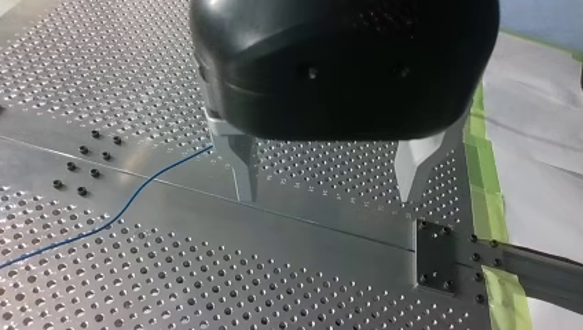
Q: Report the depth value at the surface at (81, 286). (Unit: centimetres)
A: Maybe 43.3 centimetres.
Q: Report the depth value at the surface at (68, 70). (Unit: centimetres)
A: Maybe 62.8 centimetres.
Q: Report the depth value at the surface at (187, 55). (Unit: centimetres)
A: Maybe 70.6 centimetres.
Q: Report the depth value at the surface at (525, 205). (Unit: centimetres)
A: Maybe 63.6 centimetres.
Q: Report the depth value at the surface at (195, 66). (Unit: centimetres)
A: Maybe 69.1 centimetres.
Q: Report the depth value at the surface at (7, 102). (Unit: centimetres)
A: Maybe 56.5 centimetres.
